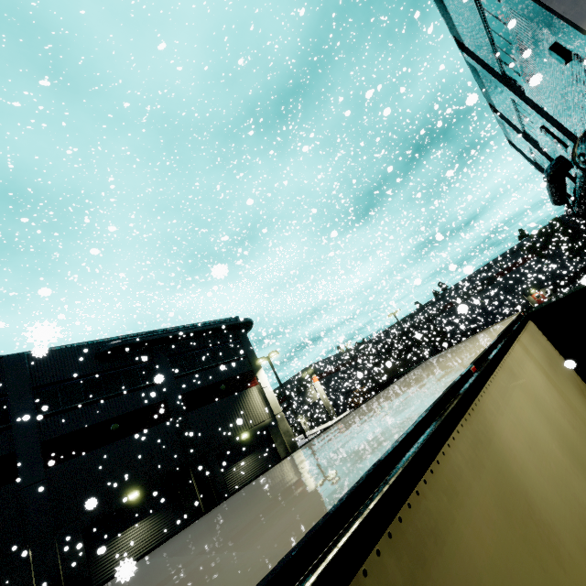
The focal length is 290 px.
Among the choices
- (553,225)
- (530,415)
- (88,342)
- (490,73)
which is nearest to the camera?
(530,415)

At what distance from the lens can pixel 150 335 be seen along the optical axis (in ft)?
72.4

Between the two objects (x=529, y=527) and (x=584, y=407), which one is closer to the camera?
(x=529, y=527)

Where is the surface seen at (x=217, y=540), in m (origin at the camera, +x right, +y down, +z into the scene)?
(-0.51, 1.69, 2.00)

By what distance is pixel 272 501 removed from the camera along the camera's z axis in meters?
2.23

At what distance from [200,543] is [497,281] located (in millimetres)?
65275

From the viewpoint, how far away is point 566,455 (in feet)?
10.8

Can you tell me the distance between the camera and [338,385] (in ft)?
197

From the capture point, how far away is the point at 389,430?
7.86 feet

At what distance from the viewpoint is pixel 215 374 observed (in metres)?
24.8

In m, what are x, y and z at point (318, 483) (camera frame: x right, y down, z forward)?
(0.17, 1.31, 2.01)

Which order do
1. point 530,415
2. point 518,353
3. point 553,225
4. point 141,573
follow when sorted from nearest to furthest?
1. point 141,573
2. point 530,415
3. point 518,353
4. point 553,225

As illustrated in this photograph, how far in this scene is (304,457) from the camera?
11.2ft

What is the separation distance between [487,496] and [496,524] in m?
0.15

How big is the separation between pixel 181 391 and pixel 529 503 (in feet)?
76.4

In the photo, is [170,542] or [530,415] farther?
[530,415]

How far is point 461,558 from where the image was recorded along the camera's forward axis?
1616 mm

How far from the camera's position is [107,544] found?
15797 mm

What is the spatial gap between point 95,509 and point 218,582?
2066cm

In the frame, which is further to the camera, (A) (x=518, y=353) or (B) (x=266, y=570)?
(A) (x=518, y=353)

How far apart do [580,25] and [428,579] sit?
9.55 m

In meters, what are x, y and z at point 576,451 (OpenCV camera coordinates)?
(3.42, 1.92, 3.54)

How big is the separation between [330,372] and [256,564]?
62.2 metres
